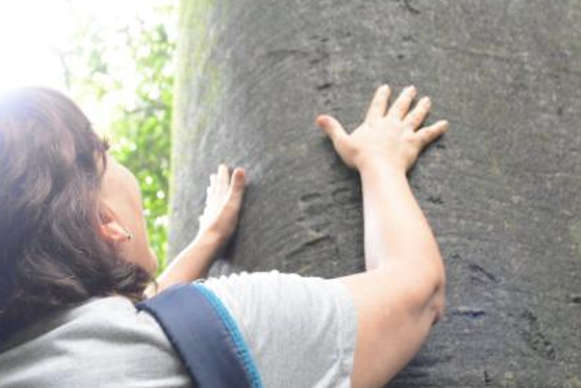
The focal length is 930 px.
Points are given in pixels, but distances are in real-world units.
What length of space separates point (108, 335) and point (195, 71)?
1.24 m

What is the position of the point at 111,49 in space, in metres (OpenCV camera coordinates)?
(-1.58, -1.27, 8.15)

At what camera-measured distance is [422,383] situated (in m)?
1.35

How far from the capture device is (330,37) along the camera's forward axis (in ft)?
5.77

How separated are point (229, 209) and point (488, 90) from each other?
518 millimetres

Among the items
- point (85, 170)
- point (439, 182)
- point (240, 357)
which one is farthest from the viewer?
point (439, 182)

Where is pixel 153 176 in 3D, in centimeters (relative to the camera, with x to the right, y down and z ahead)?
(-97, -12, 656)

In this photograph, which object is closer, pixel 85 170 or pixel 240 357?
pixel 240 357

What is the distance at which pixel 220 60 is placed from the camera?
2052mm

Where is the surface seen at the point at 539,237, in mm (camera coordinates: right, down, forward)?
(395, 68, 1507)

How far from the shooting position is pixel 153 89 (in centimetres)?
787

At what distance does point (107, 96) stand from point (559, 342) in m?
7.51

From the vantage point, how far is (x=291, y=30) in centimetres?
182

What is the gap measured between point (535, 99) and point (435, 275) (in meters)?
0.51

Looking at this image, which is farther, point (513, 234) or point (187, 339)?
point (513, 234)

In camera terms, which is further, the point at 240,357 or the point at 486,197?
the point at 486,197

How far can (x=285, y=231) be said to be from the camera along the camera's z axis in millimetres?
1598

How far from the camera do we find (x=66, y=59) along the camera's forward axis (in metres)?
7.93

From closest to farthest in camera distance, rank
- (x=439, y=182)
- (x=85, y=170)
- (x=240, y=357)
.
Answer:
(x=240, y=357), (x=85, y=170), (x=439, y=182)

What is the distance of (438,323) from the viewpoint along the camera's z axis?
4.63 feet

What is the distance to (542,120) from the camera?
1.66 m

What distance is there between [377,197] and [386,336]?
286mm

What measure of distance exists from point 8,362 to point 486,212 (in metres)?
0.78
